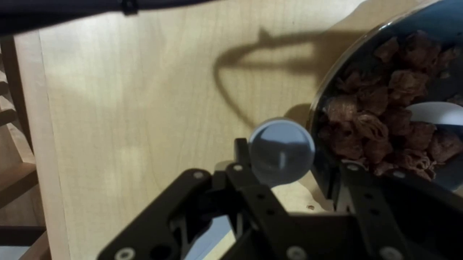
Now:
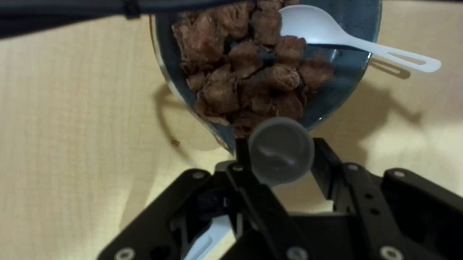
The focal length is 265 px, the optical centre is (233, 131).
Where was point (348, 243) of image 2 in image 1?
on the gripper
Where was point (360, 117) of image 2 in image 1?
out of view
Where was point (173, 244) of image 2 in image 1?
on the gripper
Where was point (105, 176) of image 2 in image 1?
hidden
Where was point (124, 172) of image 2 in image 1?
hidden
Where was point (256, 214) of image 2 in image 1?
on the gripper
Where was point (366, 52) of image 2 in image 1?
out of view
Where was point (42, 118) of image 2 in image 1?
hidden
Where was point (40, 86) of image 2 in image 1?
hidden
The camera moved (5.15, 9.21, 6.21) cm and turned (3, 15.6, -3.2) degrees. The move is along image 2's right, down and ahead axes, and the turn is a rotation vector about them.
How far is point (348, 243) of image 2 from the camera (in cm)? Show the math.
In image 1: it moves with the camera, so can't triangulate
Depth: about 8.4 cm
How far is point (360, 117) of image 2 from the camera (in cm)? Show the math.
In image 1: out of view, so can't triangulate
Depth: about 29.4 cm
